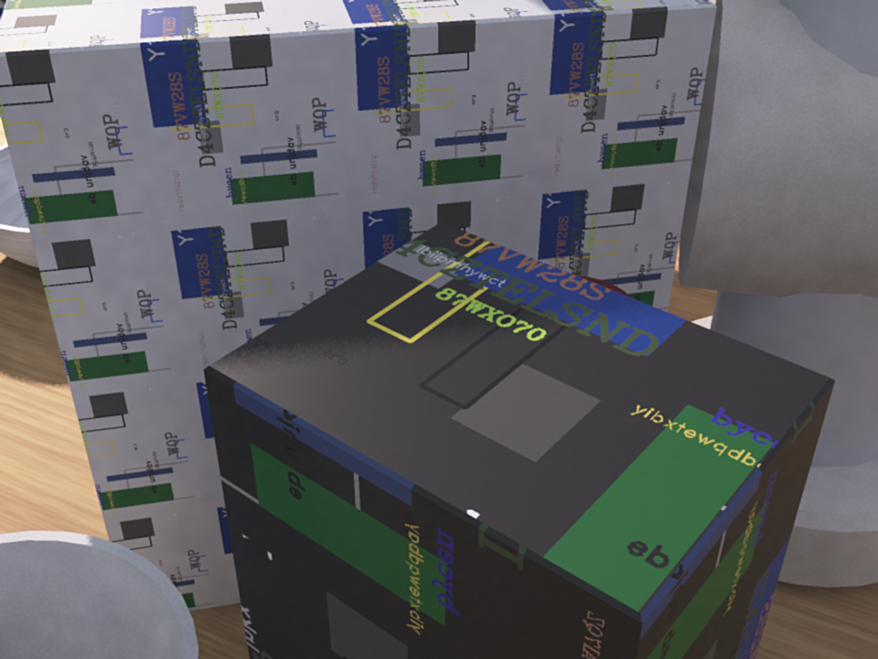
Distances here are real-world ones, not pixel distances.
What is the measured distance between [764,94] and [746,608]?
152 millimetres

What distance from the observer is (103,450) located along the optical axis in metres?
0.306

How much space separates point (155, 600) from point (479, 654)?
98 millimetres

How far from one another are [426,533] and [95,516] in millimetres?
255

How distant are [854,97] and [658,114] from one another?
0.057m

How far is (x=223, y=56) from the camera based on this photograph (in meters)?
0.247

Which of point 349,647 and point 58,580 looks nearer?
point 349,647

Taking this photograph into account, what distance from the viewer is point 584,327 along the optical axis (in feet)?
0.665

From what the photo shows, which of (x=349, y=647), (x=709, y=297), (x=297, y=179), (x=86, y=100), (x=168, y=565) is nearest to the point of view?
(x=349, y=647)

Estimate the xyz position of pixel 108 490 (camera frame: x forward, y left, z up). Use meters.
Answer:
(0.315, 0.100, -0.048)

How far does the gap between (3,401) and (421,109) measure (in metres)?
0.268

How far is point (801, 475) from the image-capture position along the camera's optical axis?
0.653ft

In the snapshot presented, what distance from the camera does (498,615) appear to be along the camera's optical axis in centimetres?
16.8

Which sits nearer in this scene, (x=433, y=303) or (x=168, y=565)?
(x=433, y=303)

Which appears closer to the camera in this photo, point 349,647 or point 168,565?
point 349,647

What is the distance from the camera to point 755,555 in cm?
19.2

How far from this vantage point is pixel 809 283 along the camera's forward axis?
318 mm

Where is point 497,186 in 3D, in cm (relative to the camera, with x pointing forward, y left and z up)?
(28.3, -1.6, 3.9)

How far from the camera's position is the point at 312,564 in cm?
20.0

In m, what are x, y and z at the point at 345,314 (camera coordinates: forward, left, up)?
(0.206, 0.019, 0.003)

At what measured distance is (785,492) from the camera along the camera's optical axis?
0.631 ft

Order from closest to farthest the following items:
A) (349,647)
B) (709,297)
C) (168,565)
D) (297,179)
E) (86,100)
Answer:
(349,647) < (86,100) < (297,179) < (168,565) < (709,297)

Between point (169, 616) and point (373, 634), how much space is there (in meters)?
0.062
